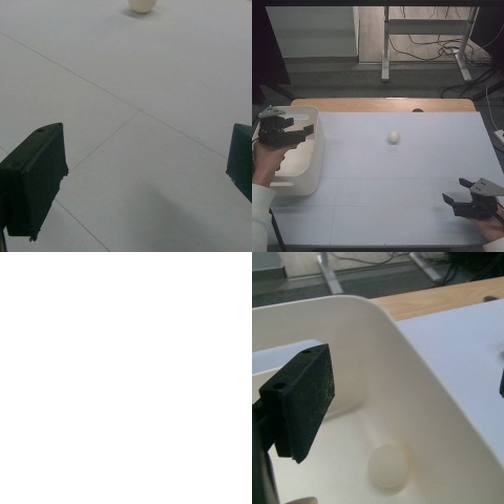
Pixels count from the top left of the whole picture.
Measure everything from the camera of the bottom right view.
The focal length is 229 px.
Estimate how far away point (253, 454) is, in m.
0.052
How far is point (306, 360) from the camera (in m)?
0.087
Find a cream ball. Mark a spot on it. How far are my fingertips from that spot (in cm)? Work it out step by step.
Where the fingertips would meet: pixel (413, 367), depth: about 10.8 cm
Cream ball: pixel (388, 466), depth: about 24.6 cm
Forward = object depth - fingertip depth = 24.6 - 10.8 = 13.8 cm
Right of the fingertips: about -2.0 cm
Down from the fingertips: about 10.1 cm
Straight-line distance = sqrt(forward^2 + right^2 + down^2) = sqrt(13.8^2 + (-2.0)^2 + 10.1^2) = 17.2 cm
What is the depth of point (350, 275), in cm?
172.2
